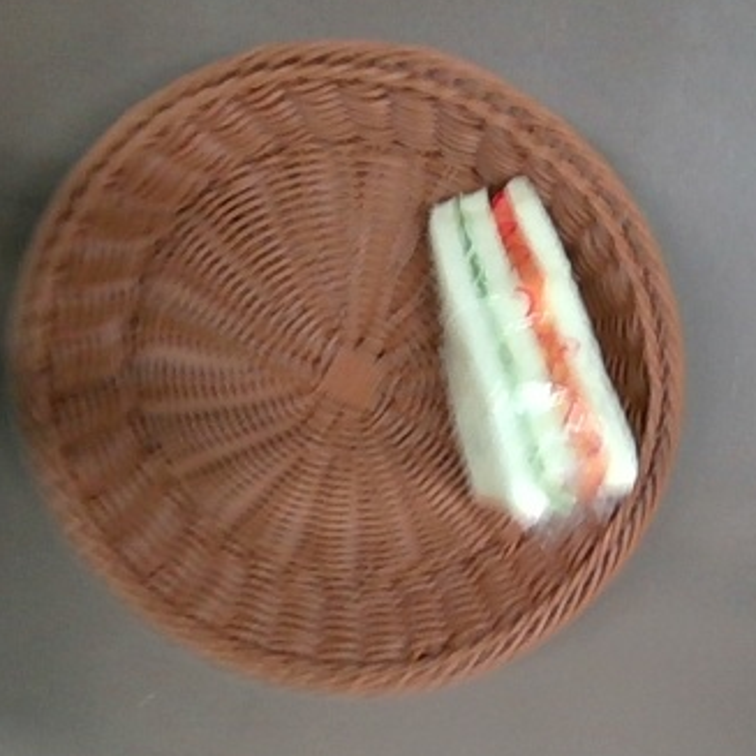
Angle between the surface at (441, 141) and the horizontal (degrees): 46
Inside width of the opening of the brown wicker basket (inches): 10.7
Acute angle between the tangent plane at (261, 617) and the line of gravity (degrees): 36
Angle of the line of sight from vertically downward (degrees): 15
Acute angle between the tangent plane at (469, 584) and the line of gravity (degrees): 40
